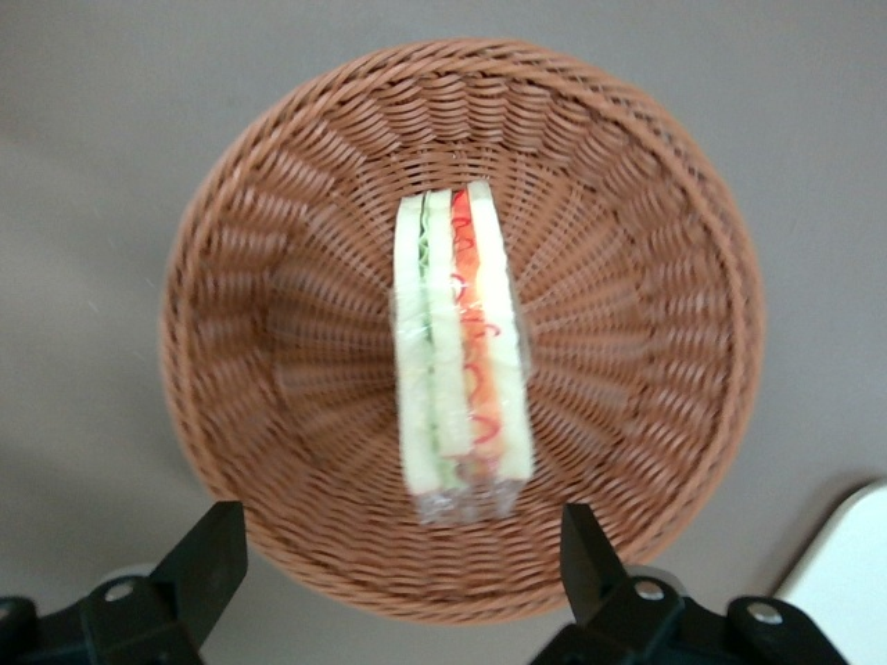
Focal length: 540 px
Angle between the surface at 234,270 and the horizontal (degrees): 60°
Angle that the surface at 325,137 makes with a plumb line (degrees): 27°
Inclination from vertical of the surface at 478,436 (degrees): 50°
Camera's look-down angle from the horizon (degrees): 78°
